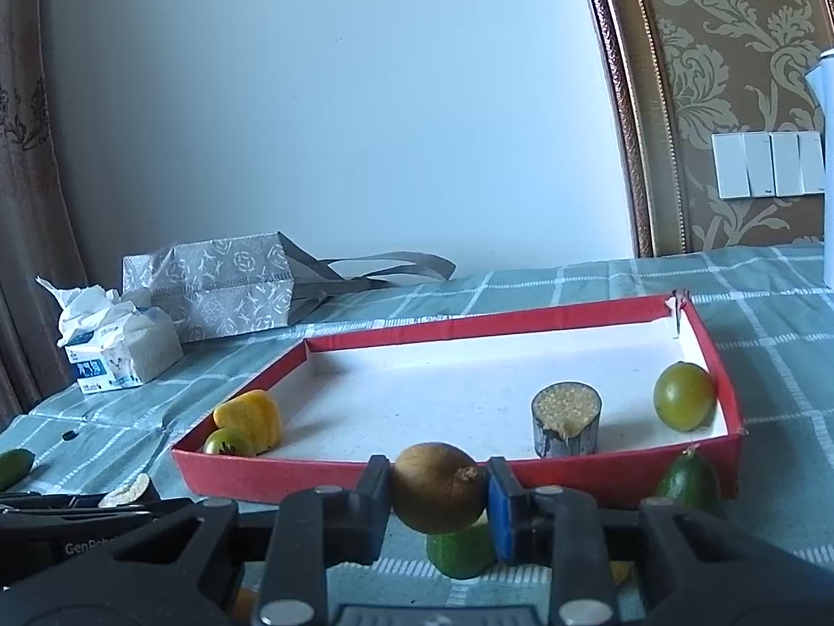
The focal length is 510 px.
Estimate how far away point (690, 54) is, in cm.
53.9
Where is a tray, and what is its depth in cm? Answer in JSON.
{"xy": [354, 397], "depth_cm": 37.8}
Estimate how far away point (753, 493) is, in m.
0.195
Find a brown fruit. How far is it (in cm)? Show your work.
Location: (438, 486)
Edges: (438, 443), (438, 534)
Apparent size = 534 - 443 = 91 px
Physical size ≈ 2.4 cm
Distance from the camera = focal length · physical size / apparent size = 510 · 2.4 / 91 = 13.5 cm
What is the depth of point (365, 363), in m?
0.428
